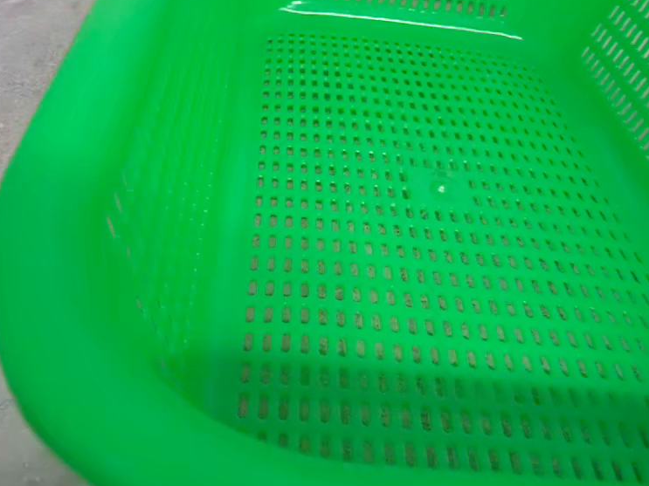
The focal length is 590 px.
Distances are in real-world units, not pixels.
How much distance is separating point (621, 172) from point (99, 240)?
0.264m

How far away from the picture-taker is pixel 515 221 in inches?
10.47

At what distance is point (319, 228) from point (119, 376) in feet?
0.550

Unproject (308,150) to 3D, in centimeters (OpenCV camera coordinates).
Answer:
(-0.9, -4.1, 27.7)

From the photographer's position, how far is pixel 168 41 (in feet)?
0.525

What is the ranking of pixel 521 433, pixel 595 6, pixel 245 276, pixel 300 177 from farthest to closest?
pixel 595 6 > pixel 300 177 > pixel 245 276 > pixel 521 433

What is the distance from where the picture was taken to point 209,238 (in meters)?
0.218

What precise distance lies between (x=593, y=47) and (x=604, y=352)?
0.182 metres

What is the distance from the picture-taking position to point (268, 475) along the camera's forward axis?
7.9 cm

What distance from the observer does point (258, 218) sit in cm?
24.5

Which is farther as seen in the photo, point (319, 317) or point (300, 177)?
point (300, 177)

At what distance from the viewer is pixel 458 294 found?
23.3cm

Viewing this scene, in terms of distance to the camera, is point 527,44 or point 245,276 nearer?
point 245,276

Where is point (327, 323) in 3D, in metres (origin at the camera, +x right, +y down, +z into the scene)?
(0.000, 0.027, 0.215)

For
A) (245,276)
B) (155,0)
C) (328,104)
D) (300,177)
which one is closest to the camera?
(155,0)

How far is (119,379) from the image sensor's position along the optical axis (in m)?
0.082

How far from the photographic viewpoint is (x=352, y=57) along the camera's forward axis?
1.106ft

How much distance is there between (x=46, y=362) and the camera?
81 millimetres

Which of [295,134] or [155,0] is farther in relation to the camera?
[295,134]

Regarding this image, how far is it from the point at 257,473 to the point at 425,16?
32.8 centimetres

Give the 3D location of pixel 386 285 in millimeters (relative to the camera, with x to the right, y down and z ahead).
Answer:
(23, 16, 230)

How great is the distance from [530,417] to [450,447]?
31mm

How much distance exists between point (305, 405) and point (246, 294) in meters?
0.046
